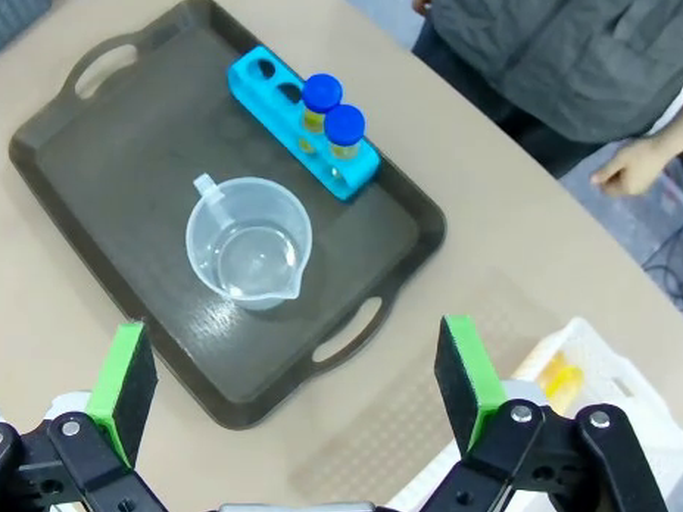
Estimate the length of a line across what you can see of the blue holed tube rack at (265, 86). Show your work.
Physical size ≈ 17.6 cm
Edges: (239, 57), (365, 183)
Apparent size = √((365 - 239)² + (183 - 57)²) = 178 px
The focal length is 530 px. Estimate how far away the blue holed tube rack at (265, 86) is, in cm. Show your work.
Depth = focal length · physical size / apparent size = 530 · 17.6 / 178 = 52.4 cm
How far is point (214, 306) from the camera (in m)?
0.49
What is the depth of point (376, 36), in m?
0.60
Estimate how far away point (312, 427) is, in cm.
45.8
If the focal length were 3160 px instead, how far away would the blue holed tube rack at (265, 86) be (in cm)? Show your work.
Depth = focal length · physical size / apparent size = 3160 · 17.6 / 178 = 312.4 cm
